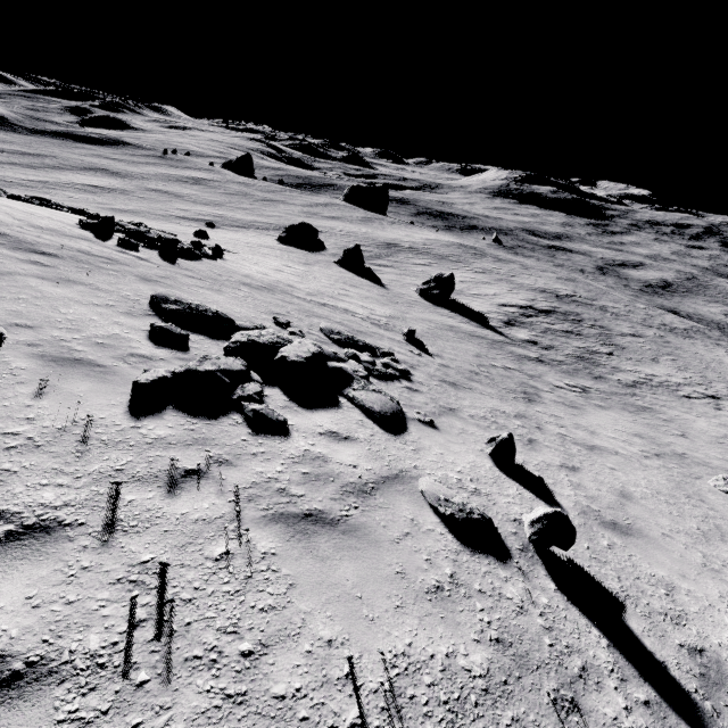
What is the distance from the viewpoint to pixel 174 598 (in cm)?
278

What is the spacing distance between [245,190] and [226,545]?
88280 millimetres

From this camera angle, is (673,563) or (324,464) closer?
(324,464)

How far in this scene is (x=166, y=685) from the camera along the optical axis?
2295mm

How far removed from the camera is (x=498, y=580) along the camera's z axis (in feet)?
13.9

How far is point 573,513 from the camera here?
6.46m

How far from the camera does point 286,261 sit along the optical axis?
27.0 m

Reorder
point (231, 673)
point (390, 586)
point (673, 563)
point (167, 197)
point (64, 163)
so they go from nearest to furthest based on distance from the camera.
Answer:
point (231, 673)
point (390, 586)
point (673, 563)
point (167, 197)
point (64, 163)

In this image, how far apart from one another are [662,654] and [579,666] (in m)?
1.48

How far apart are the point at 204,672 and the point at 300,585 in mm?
963

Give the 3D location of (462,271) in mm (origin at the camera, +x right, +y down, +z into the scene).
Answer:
(10796, -10172, 39938)

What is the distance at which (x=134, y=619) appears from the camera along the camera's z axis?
8.43 ft

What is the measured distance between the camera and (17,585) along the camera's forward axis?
2.53 metres

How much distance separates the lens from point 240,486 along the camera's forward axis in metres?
4.11

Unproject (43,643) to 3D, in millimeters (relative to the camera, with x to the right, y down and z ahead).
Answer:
(-2012, 1755, 2287)

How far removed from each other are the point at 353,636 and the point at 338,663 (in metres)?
0.26

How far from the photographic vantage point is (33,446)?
144 inches

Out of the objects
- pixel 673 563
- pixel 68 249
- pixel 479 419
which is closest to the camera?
pixel 673 563

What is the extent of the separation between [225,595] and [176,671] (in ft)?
1.92

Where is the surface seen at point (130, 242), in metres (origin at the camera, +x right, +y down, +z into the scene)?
(-8.37, -4.34, 13.04)

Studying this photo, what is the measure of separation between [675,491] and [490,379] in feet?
20.7

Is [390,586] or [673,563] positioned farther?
[673,563]
